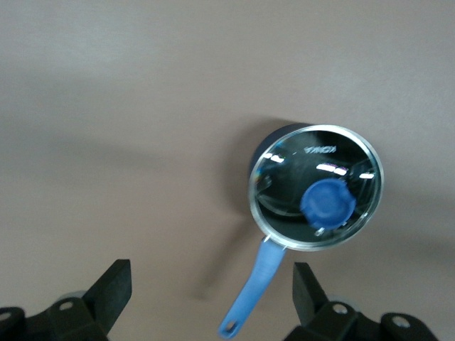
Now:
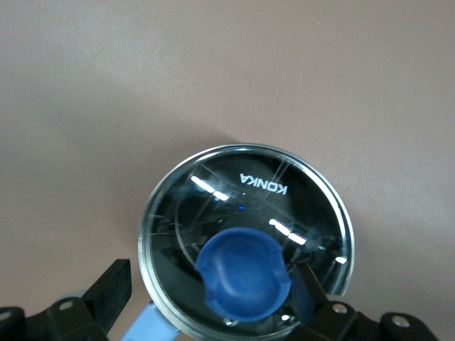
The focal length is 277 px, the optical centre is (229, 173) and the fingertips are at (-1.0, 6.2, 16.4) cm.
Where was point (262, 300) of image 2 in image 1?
[341, 213]
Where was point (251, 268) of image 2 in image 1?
[330, 199]
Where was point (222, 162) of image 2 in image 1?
[291, 143]
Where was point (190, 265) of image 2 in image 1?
[283, 216]
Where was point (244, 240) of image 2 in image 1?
[322, 186]
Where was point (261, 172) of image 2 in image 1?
[317, 142]
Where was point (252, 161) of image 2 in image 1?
[309, 138]
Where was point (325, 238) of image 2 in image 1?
[363, 168]
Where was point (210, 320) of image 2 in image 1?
[303, 236]
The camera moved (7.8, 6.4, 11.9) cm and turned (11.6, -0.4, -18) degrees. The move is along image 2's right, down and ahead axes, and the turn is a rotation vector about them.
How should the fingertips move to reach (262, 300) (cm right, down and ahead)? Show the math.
Match in image 1: (341, 213)
Lens distortion: small
With the camera's turn undone = (341, 213) rotated by (-11.6, 0.4, 18) degrees = (322, 308)
Parallax in x = 322 - 262 = 60 px
Pixels from centre = 322 - 229 = 93 px
Depth = (focal length · move right - pixels from centre · move ahead) / parallax = (277 · 7.8 - 93 · 11.9) / 60 = (2160.6 - 1106.7) / 60 = 1053.9 / 60 = 17.6 cm
Right of the camera = (x - centre x) · depth / focal length = (262 - 229) · 17.6 / 277 = 2.1 cm
Down from the camera = (y - centre y) · depth / focal length = (300 - 173) · 17.6 / 277 = 8.1 cm
Offset = (right, down, depth) - fingertips = (2.1, 8.1, 17.6) - (-1.0, 6.2, 16.4) = (3.1, 1.9, 1.2) cm
Between the fingers? no
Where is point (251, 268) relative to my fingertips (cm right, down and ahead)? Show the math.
Match in image 1: (330, 199)
Lens distortion: small
With the camera's turn undone = (330, 199) rotated by (-11.6, 0.4, 18) degrees = (315, 289)
Parallax in x = 315 - 251 = 64 px
Pixels from centre = 315 - 229 = 86 px
Depth = (focal length · move right - pixels from centre · move ahead) / parallax = (277 · 7.8 - 86 · 11.9) / 64 = (2160.6 - 1023.4) / 64 = 1137.2 / 64 = 17.8 cm
Right of the camera = (x - centre x) · depth / focal length = (251 - 229) · 17.8 / 277 = 1.4 cm
Down from the camera = (y - centre y) · depth / focal length = (268 - 173) · 17.8 / 277 = 6.1 cm
Offset = (right, down, depth) - fingertips = (1.4, 6.1, 17.8) - (-1.0, 6.2, 16.4) = (2.4, -0.1, 1.4) cm
Between the fingers? maybe
